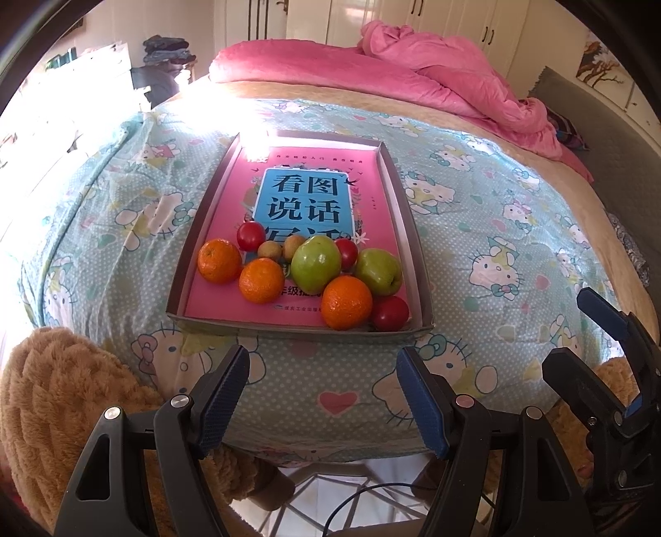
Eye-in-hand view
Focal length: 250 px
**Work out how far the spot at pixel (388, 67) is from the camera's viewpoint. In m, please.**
0.604 m

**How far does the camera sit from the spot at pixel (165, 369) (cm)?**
18.4 cm

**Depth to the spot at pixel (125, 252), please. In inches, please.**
8.6 in

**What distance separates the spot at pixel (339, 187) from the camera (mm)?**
314 mm

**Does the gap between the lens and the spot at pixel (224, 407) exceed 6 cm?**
Yes

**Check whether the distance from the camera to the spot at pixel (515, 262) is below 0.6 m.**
Yes

